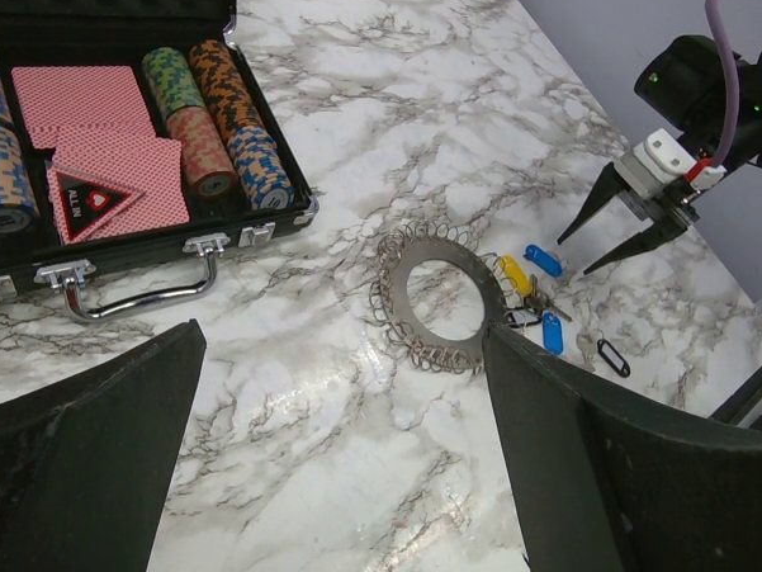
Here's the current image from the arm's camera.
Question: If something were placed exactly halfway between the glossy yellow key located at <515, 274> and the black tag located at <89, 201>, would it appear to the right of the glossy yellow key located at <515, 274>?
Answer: No

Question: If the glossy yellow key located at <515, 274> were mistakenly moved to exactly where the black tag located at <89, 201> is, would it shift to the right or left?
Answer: Left

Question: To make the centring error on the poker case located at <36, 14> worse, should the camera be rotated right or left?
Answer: Right

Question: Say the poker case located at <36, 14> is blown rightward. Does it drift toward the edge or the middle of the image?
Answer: The middle

